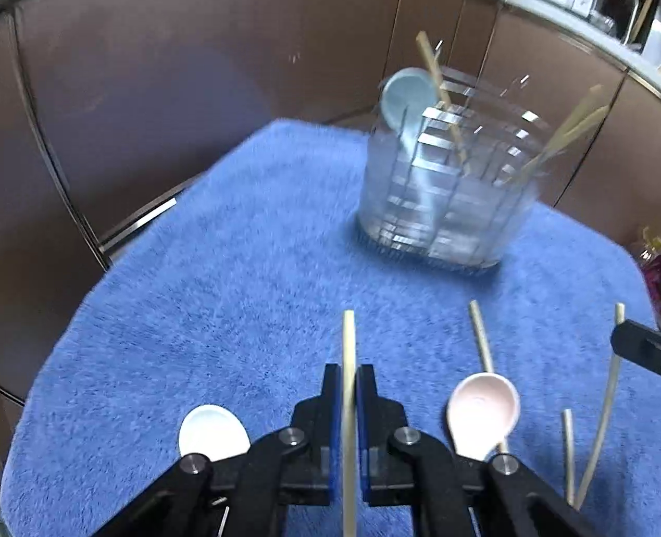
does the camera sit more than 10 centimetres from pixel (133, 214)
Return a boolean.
true
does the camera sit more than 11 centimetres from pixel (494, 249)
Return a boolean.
true
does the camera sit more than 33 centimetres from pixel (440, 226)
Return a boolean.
false
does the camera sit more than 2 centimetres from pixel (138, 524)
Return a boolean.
true
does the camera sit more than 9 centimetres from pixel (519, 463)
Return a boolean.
false
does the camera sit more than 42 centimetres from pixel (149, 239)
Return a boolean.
false
